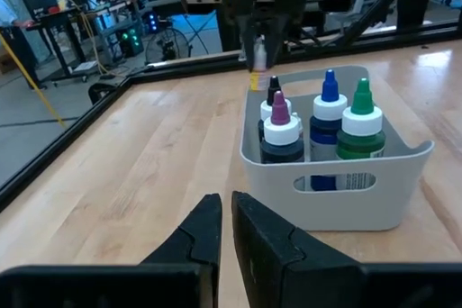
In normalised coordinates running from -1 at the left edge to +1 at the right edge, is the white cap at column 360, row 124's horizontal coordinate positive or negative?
positive
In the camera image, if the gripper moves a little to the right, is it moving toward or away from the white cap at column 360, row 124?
toward
